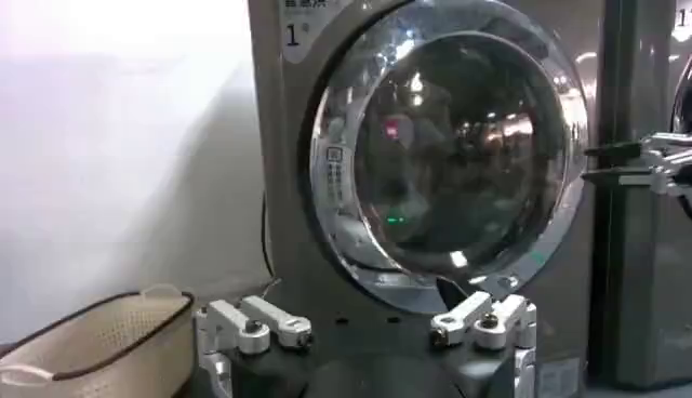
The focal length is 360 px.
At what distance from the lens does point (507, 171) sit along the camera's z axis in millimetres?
704

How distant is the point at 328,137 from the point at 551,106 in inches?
16.86

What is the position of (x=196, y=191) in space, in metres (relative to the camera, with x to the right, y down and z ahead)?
(-0.523, -0.041, 1.235)

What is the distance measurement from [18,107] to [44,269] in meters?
0.514

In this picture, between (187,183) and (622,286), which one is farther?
(187,183)

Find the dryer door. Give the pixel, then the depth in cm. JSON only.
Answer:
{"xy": [449, 141], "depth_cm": 68.8}

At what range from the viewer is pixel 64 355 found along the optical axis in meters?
0.856

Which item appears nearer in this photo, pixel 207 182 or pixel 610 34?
pixel 610 34

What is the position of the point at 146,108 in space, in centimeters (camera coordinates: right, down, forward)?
(-65.2, -30.9, 115.4)

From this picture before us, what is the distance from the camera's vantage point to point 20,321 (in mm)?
1171

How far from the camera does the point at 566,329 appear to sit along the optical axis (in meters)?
0.784

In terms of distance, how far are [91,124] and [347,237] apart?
40.17 inches

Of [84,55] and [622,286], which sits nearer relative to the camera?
[622,286]

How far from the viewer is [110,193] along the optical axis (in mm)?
1169

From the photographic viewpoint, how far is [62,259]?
1.166 meters

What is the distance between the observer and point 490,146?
69.9 centimetres

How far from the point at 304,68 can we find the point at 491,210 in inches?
17.67

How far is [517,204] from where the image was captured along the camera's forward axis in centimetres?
71.0
